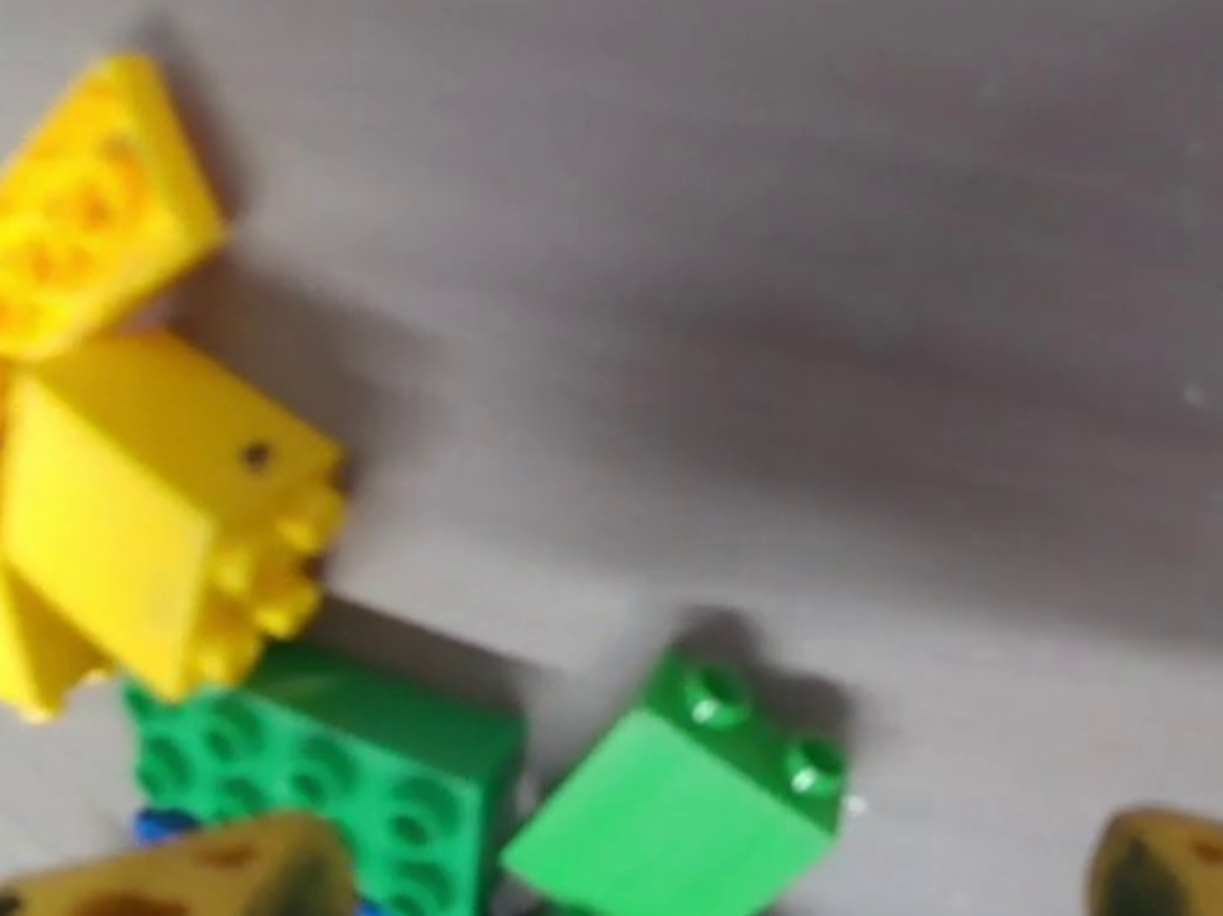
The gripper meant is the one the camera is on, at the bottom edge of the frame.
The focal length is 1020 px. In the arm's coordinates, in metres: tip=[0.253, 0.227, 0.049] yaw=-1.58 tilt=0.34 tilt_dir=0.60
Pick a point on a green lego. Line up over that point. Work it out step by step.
Green lego: pixel (694, 810)
Spot straight below the gripper: (813, 686)
Offset right in the image ≈ -0.013 m
Offset up in the image ≈ -0.010 m
Image right, in the arm's axes = (cos(yaw), sin(yaw)) = (cos(-1.58), sin(-1.58)) = (-0.009, -1.000)
Image up, in the arm's axes = (-sin(yaw), cos(yaw)) = (1.000, -0.009)
Move = offset right × image right + offset up × image up = -0.013 × (-0.009, -1.000) + (-0.010) × (1.000, -0.009) = (-0.010, 0.013) m
Goal = tip + move = (0.253, 0.227) + (-0.010, 0.013) = (0.243, 0.240) m
Length of the move = √((-0.010)² + 0.013²) = 0.016 m
Lined up to begin with (within 0.02 m)? 0.016 < 0.02, so yes
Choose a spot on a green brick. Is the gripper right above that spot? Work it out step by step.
Green brick: pixel (407, 764)
Spot straight below the gripper: (813, 686)
Offset right in the image ≈ -0.052 m
Offset up in the image ≈ -0.008 m
Image right, in the arm's axes = (cos(yaw), sin(yaw)) = (cos(-1.58), sin(-1.58)) = (-0.009, -1.000)
Image up, in the arm's axes = (-sin(yaw), cos(yaw)) = (1.000, -0.009)
Move = offset right × image right + offset up × image up = -0.052 × (-0.009, -1.000) + (-0.008) × (1.000, -0.009) = (-0.008, 0.052) m
Goal = tip + move = (0.253, 0.227) + (-0.008, 0.052) = (0.245, 0.279) m
Length of the move = √((-0.008)² + 0.052²) = 0.053 m
Lined up (within 0.02 m)? 0.053 ≥ 0.02, so no
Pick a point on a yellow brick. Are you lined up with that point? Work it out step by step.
Yellow brick: pixel (172, 499)
Spot straight below the gripper: (813, 686)
Offset right in the image ≈ -0.071 m
Offset up in the image ≈ 0.031 m
Image right, in the arm's axes = (cos(yaw), sin(yaw)) = (cos(-1.58), sin(-1.58)) = (-0.009, -1.000)
Image up, in the arm's axes = (-sin(yaw), cos(yaw)) = (1.000, -0.009)
Move = offset right × image right + offset up × image up = -0.071 × (-0.009, -1.000) + 0.031 × (1.000, -0.009) = (0.032, 0.071) m
Goal = tip + move = (0.253, 0.227) + (0.032, 0.071) = (0.285, 0.298) m
Length of the move = √(0.032² + 0.071²) = 0.078 m
Lined up (within 0.02 m)? 0.078 ≥ 0.02, so no
